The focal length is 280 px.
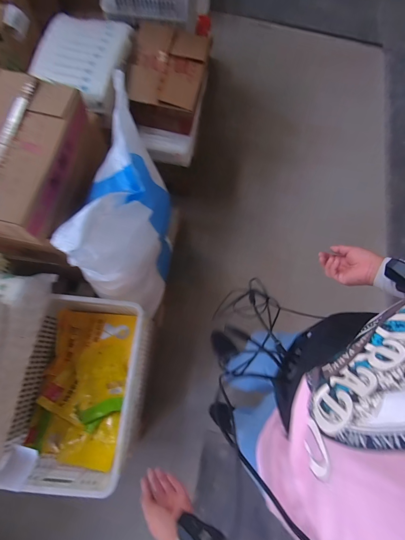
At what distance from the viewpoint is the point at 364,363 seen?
0.238 metres

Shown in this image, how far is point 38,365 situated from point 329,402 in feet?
3.220

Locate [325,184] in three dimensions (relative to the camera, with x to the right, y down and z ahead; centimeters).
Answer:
(85.4, -59.8, 194.9)

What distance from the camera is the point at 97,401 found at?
3.079 feet

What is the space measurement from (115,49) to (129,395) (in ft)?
3.898

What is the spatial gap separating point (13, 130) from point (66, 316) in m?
0.646

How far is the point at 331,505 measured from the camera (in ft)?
0.644

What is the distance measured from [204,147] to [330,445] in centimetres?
176.9

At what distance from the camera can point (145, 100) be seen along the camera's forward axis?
1005 mm

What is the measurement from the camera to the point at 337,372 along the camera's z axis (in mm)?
262

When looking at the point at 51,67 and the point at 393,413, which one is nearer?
the point at 393,413

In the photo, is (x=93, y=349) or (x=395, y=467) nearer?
(x=395, y=467)

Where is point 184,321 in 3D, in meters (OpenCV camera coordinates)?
(-0.085, 0.238, 1.291)

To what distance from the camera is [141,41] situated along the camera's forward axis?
1.218 m

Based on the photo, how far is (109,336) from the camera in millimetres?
1046

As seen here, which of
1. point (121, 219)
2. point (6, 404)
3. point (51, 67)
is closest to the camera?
point (121, 219)

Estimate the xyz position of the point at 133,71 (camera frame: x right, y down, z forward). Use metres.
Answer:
(-0.253, -0.725, 1.020)

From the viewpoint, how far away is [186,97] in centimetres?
103.5

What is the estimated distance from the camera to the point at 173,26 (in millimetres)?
1185

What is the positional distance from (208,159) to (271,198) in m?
0.522

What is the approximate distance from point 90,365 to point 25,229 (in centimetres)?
57.0

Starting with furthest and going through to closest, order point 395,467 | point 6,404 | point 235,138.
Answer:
point 235,138 → point 6,404 → point 395,467
